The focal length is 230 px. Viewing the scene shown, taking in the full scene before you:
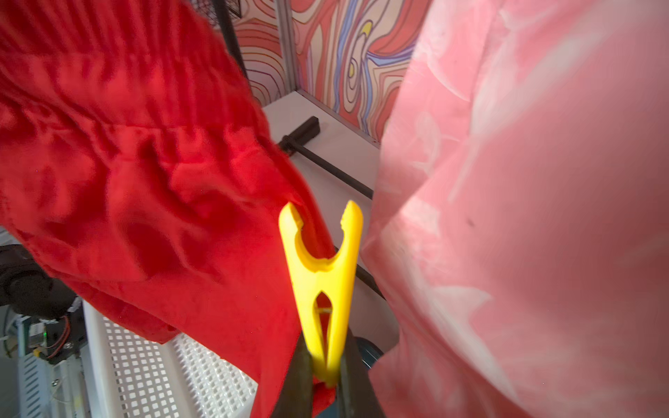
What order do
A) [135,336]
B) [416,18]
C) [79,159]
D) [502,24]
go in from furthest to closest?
[416,18]
[135,336]
[502,24]
[79,159]

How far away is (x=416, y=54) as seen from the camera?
0.227 m

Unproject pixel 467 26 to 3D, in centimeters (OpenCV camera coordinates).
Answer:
(12.1, -14.3, 19.7)

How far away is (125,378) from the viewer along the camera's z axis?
0.323 metres

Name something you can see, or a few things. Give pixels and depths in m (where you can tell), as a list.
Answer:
- red shorts (145, 181)
- yellow clothespin (322, 289): 0.072 m

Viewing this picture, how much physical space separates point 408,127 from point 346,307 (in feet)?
0.664

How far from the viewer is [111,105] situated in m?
0.101

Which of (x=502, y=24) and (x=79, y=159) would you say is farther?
(x=502, y=24)

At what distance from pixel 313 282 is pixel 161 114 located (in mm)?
97

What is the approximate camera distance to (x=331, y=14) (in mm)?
606

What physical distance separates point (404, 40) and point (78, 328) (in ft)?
2.715

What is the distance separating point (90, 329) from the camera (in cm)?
33.5

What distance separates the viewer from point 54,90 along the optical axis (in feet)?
0.324

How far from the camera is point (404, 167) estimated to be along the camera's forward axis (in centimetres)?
23.0

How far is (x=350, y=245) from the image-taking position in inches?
2.88

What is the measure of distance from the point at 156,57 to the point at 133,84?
0.015m

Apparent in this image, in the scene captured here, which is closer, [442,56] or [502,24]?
[502,24]

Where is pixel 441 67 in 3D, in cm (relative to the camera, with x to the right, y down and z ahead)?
(10.6, -11.7, 20.8)
